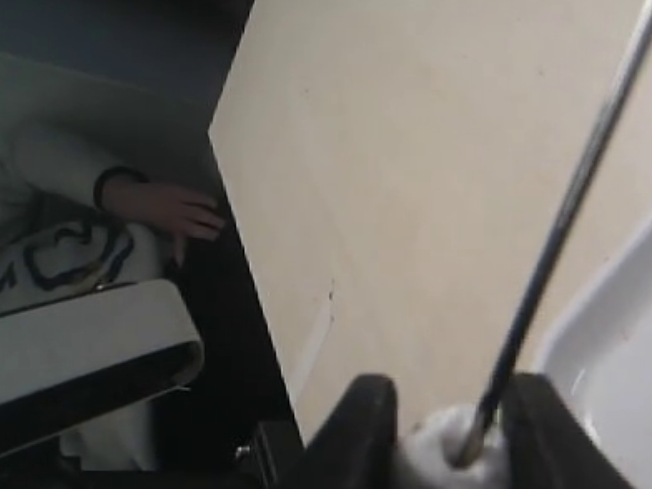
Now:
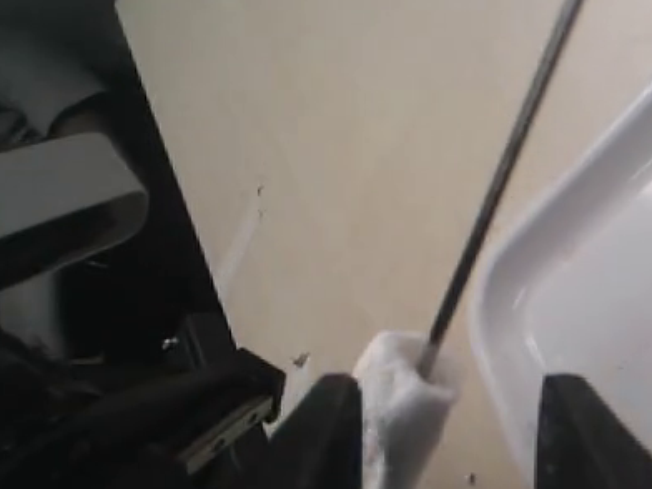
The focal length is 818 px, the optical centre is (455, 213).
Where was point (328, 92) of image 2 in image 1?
[395, 195]
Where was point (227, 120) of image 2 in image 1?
[303, 229]
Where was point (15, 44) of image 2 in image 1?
[122, 176]
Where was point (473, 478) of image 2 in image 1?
out of view
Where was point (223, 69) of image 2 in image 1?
[301, 182]
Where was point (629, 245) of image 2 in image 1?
out of view
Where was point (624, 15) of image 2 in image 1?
out of view
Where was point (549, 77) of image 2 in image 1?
[601, 162]
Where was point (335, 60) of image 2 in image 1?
[402, 165]
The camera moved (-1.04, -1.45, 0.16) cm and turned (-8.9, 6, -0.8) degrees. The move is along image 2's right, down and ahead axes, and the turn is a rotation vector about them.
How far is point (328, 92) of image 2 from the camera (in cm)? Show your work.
Match in image 1: (395, 195)
Lens distortion: small
With the camera's turn undone = (395, 195) rotated by (8.9, -6, 0.8) degrees = (307, 64)
Shift in y = 64 - 92 = -28 px
Pixels from centre = 64 - 213 = -149 px
Depth = (focal length * move down - pixels from centre * move ahead) / shift = (818 * (-1.45) - (-149) * 0.16) / (-28) = (-1186.1 - (-23.84)) / (-28) = -1162.26 / (-28) = 41.5 cm
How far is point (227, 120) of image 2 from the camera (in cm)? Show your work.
Match in image 1: (303, 229)
Lens distortion: small
With the camera's turn undone = (303, 229) rotated by (8.9, -6, 0.8) degrees = (211, 97)
Shift in y = 97 - 120 = -23 px
Pixels from centre = 97 - 213 = -116 px
Depth = (focal length * move down - pixels from centre * move ahead) / shift = (818 * (-1.45) - (-116) * 0.16) / (-23) = (-1186.1 - (-18.56)) / (-23) = -1167.54 / (-23) = 50.8 cm
